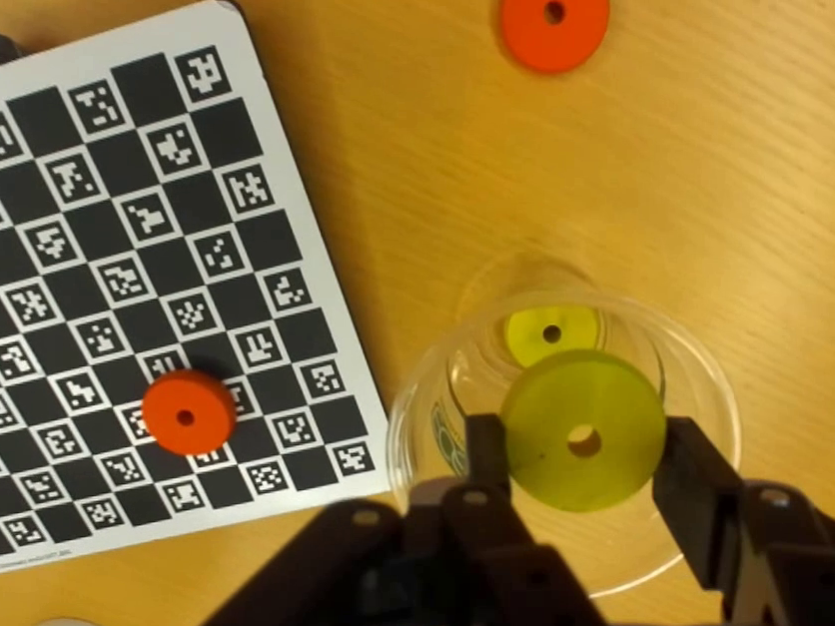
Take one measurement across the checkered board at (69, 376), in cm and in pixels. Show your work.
Actual span ≈ 20.8 cm
Edge pixels: (3, 66), (106, 548)
Apparent span = √((106 − 3)² + (548 − 66)²) = 493 px
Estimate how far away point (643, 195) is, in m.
0.278
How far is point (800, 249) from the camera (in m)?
0.283
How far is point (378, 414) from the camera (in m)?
0.305
